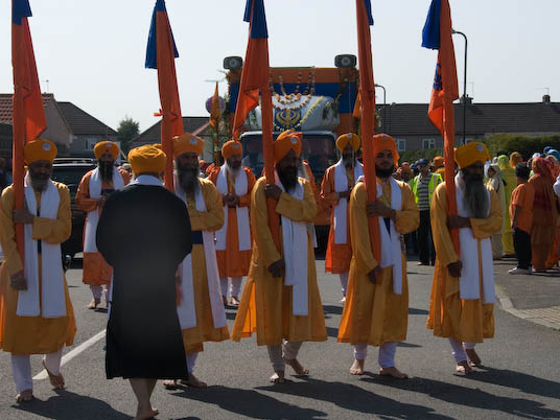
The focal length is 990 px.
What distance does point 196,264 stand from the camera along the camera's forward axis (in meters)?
7.88

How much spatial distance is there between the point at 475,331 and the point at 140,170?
3.12m

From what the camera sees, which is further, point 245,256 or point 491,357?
point 245,256

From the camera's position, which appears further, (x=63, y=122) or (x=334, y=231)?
(x=63, y=122)

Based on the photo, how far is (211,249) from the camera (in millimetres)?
8051

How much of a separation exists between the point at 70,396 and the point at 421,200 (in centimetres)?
1176

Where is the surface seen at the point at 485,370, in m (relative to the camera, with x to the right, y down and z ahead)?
(1.73, 1.35, 8.36)

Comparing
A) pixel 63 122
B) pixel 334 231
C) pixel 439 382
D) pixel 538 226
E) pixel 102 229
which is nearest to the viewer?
pixel 102 229

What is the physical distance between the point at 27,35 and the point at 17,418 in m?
3.33

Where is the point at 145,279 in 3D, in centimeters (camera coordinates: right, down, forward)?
(-89, 46, 660)

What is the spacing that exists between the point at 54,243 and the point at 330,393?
243cm

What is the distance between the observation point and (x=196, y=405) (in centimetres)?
724

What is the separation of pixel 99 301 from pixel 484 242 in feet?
19.1

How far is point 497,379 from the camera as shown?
7976mm

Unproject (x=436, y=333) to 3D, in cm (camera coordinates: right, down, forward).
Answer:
(130, 103, 828)

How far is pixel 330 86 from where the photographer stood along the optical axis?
19.3m

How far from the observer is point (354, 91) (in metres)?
19.2

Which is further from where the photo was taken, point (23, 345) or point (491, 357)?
point (491, 357)

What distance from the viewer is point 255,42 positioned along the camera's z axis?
863 cm

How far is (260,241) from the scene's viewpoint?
7997mm

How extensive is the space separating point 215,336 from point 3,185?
15.0 metres

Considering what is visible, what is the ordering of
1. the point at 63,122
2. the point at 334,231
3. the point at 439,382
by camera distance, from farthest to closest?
the point at 63,122 > the point at 334,231 > the point at 439,382

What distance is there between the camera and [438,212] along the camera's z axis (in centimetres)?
827
